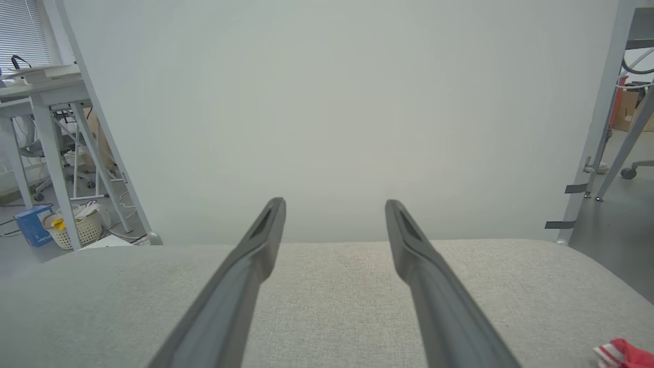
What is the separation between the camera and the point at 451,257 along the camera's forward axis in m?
0.373

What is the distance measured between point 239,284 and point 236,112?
56.4 centimetres

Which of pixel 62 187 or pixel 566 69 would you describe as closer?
pixel 566 69

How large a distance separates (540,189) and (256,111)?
24.55 inches

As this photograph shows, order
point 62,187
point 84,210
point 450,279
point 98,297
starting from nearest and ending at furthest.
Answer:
point 450,279 < point 98,297 < point 62,187 < point 84,210

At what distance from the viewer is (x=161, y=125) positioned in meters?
0.623

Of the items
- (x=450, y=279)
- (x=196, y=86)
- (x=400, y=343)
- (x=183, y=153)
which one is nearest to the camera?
(x=450, y=279)

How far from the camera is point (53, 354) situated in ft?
0.891

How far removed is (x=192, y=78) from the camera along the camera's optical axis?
558 mm

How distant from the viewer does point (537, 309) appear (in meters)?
0.276

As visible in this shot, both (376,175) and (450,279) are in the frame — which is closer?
(450,279)

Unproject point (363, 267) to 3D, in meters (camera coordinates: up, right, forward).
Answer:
(-0.123, 0.056, 0.370)

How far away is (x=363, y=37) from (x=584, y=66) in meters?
0.387

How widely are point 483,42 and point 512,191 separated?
0.303m

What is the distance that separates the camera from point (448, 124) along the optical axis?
1.615ft

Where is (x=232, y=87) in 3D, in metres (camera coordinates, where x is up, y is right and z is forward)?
(0.211, -0.204, 0.548)

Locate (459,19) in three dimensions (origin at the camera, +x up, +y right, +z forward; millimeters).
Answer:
(281, 230, 421)

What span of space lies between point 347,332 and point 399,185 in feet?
1.185

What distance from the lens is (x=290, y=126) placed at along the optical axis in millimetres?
558

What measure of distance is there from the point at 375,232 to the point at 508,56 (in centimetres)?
44.1

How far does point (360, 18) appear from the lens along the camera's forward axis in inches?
17.68

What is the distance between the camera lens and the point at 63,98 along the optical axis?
80.7 cm

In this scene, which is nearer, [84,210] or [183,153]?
[183,153]
